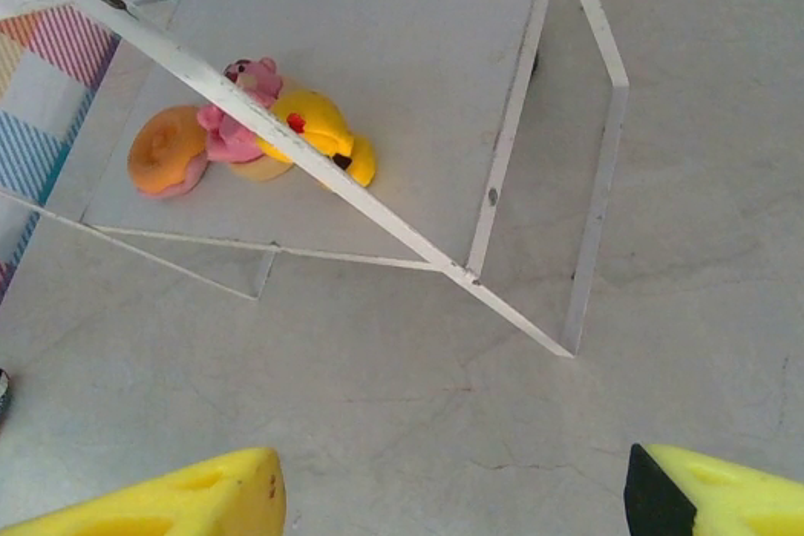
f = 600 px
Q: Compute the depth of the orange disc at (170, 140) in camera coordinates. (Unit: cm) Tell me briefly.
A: Looks like 34.7 centimetres.
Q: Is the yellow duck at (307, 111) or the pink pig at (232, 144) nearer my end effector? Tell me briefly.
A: I'd say the yellow duck.
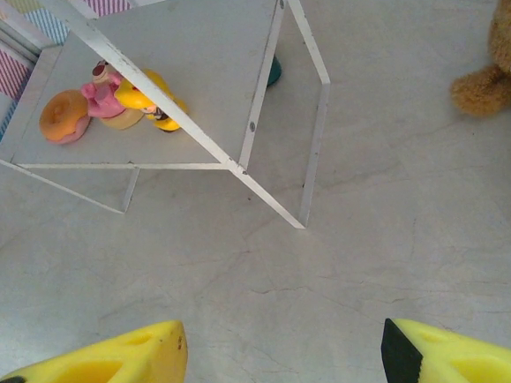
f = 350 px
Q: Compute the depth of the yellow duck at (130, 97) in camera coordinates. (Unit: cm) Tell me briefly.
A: Looks like 25.4 centimetres.
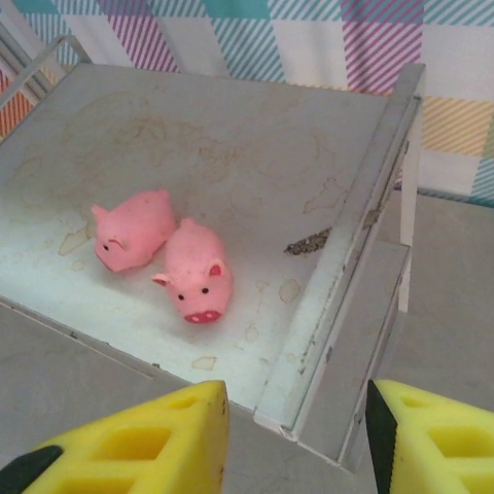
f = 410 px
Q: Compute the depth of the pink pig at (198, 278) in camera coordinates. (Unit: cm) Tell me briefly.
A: Looks like 17.7 centimetres.
